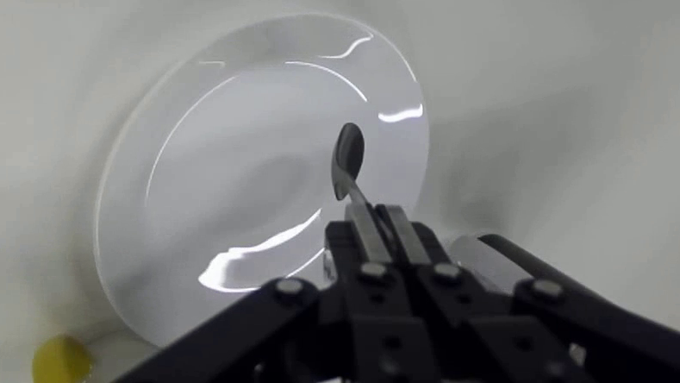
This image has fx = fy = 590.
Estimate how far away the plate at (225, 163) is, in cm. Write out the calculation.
True span: about 17.9 cm
Opposite edges: (95, 229), (423, 99)
Apparent span = sqrt((423 - 95)^2 + (229 - 99)^2) = 353 px
Depth = focal length * true span / apparent span = 590 * 17.9 / 353 = 29.9 cm
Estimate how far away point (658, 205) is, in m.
0.548
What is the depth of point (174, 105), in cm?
25.6
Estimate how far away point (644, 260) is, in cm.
58.2
